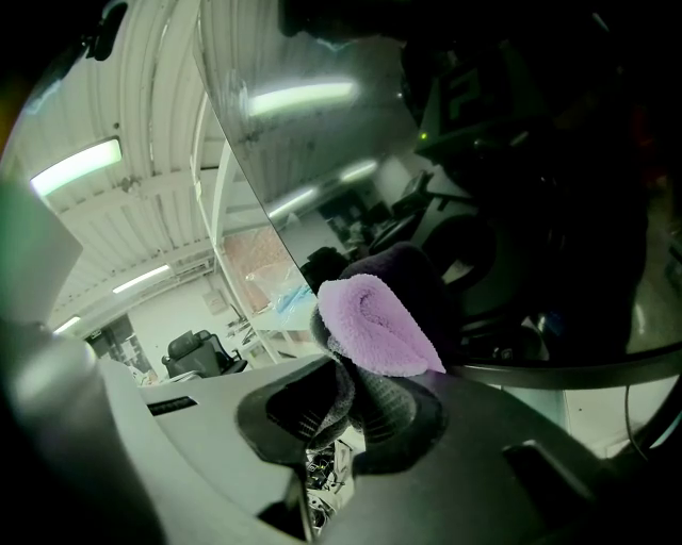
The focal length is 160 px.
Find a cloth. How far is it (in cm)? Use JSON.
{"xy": [373, 330], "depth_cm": 8.2}
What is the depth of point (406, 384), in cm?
6.4
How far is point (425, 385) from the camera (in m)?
0.061
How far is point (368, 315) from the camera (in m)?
0.086
